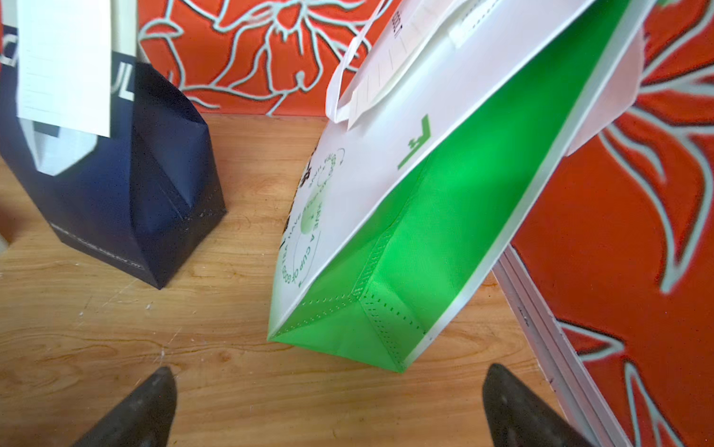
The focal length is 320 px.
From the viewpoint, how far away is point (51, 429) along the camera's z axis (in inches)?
7.93

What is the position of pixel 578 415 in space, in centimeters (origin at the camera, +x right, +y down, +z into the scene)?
(20.1, 16.2, 32.2)

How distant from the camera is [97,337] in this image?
24.0cm

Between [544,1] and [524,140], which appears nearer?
[544,1]

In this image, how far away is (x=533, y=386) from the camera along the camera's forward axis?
10.99 inches

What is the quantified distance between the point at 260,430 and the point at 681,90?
390mm

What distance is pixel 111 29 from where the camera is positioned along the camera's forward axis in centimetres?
17.1

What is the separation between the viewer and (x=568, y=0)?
9.8cm

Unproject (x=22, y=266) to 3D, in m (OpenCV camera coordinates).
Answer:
(-0.298, 0.036, 0.262)

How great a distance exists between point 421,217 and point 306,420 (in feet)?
0.52

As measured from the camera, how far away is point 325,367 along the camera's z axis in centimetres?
25.8

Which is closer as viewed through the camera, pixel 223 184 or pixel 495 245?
pixel 495 245

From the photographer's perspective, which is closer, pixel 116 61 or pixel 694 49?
pixel 116 61

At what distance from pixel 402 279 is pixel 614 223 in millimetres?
233

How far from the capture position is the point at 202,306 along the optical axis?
270mm

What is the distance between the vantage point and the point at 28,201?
1.000 feet

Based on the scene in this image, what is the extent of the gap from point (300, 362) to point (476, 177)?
0.19m
